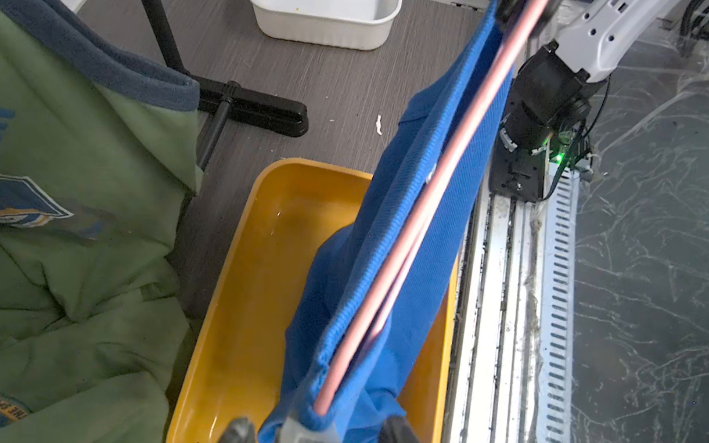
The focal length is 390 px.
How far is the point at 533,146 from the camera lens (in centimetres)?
57.8

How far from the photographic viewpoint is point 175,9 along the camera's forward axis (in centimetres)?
64.9

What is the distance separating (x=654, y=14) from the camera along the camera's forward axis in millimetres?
408

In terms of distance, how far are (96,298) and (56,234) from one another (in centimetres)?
7.3

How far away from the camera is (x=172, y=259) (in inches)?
18.89

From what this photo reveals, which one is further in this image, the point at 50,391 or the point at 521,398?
the point at 521,398

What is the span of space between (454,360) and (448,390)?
1.30 inches

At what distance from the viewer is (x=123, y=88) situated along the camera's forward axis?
22.5cm

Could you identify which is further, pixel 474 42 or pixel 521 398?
pixel 521 398

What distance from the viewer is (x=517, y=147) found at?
1.927ft

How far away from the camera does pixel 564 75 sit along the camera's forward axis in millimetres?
479

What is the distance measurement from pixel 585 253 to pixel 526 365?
16.8 centimetres

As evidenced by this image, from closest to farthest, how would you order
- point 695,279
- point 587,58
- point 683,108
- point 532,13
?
point 532,13
point 587,58
point 695,279
point 683,108

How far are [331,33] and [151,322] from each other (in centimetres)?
48.3

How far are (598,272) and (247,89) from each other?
20.71 inches

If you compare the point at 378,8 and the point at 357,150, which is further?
the point at 378,8

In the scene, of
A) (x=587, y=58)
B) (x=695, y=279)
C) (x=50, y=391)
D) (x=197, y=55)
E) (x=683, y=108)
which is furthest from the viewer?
(x=683, y=108)

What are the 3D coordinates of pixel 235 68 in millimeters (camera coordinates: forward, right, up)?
(613, -195, 233)

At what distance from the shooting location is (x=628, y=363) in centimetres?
50.0

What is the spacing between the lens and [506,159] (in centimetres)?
58.7

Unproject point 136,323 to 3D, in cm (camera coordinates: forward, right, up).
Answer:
(38.6, -23.0, -10.1)

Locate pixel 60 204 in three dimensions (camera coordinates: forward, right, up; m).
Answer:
(0.277, -0.228, 0.013)

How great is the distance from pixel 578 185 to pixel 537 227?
94 mm
